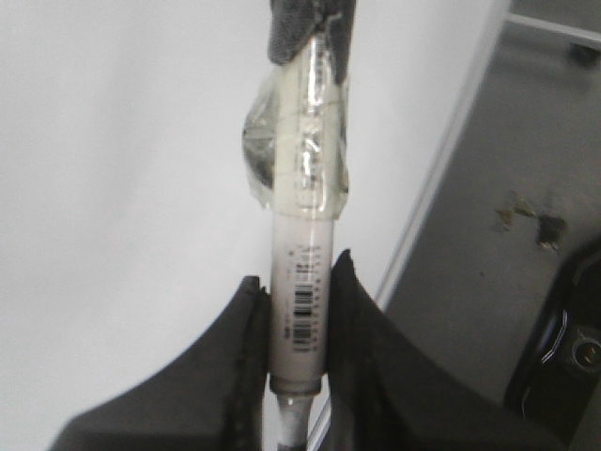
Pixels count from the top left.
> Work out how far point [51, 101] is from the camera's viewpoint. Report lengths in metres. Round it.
0.24
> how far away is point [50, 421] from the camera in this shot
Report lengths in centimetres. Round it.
28
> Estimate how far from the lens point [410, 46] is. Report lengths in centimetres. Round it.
37
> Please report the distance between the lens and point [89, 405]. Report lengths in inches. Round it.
12
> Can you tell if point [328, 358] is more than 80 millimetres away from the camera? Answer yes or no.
Yes
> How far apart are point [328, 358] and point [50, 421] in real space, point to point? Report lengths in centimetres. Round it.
25
